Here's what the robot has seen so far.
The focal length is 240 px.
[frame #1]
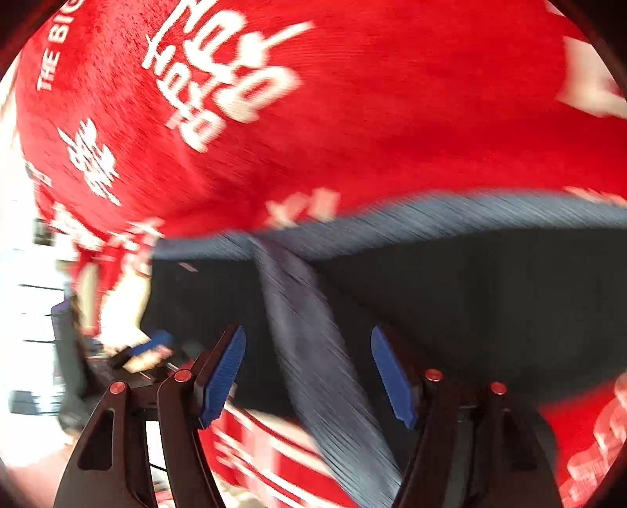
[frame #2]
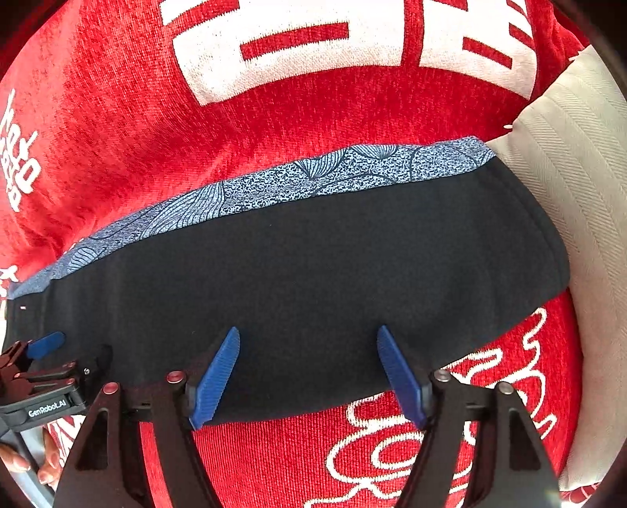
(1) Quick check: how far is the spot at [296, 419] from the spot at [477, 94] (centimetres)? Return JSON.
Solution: {"result_cm": 27.4}
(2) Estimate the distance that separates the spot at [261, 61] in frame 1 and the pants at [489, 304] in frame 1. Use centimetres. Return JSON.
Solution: {"result_cm": 23.6}
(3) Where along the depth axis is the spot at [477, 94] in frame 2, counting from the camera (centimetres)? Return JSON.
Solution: {"result_cm": 12.7}
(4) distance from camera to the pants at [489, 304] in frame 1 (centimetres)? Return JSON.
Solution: {"result_cm": 12.7}
